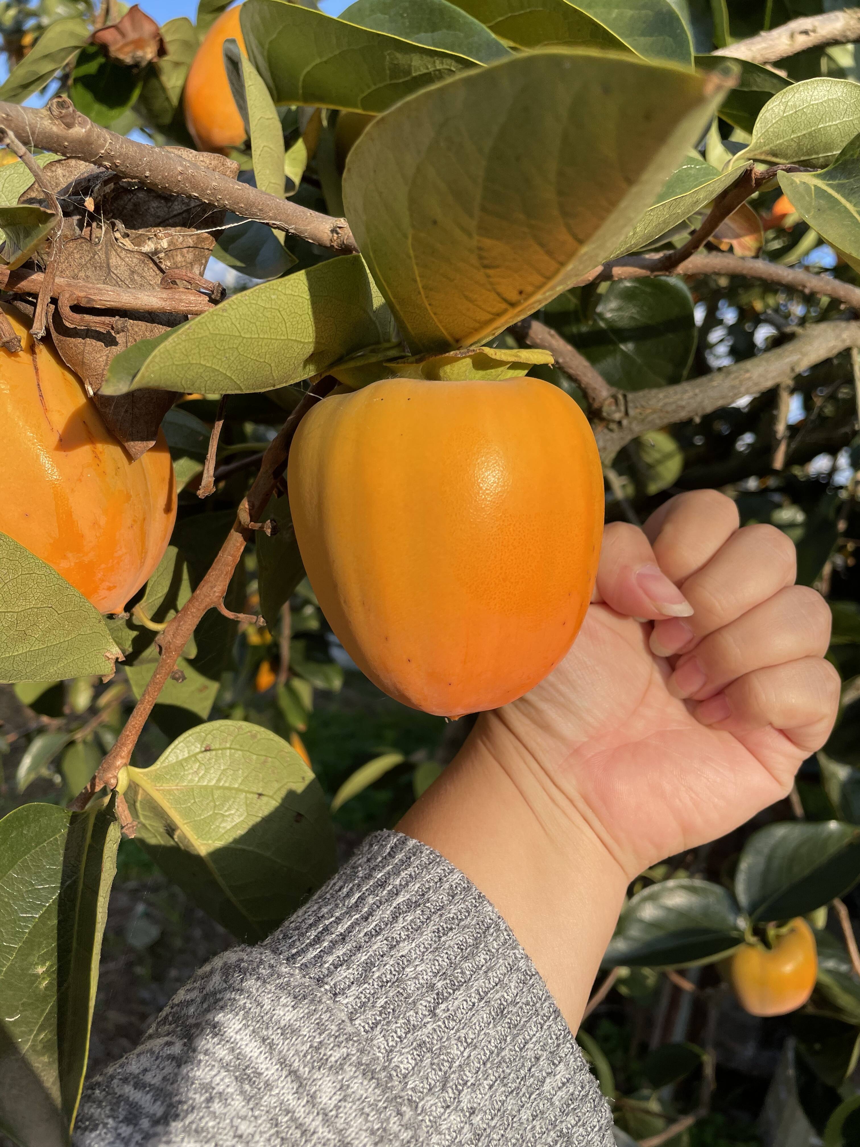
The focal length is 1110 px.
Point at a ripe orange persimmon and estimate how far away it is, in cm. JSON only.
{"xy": [451, 532], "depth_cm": 24.3}
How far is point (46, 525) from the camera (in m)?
0.267
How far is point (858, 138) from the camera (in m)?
0.280
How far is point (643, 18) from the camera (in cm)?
29.7
